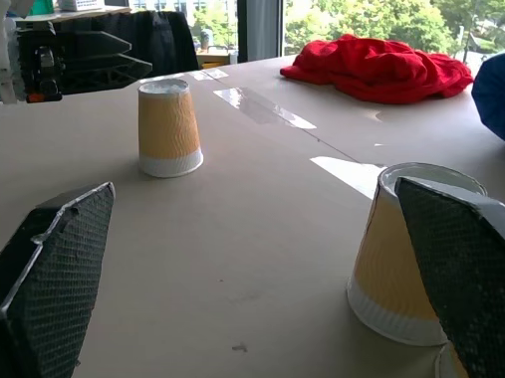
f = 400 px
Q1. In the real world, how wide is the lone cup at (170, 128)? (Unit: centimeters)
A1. The lone cup at (170, 128): about 5.9 centimeters.

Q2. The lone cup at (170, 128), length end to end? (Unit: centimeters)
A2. That's around 9.8 centimeters.

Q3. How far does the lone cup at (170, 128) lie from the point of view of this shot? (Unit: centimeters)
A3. Somewhere near 37.1 centimeters.

